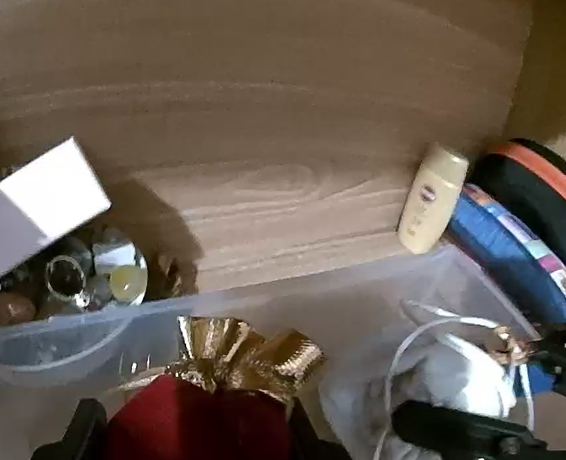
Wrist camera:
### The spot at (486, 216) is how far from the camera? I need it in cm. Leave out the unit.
33.5

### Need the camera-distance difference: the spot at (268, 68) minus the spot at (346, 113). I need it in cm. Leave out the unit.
-5.2

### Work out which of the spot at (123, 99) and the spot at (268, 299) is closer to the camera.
spot at (268, 299)

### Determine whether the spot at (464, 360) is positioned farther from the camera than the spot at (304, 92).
no

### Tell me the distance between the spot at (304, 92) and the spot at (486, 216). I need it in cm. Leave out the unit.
19.6

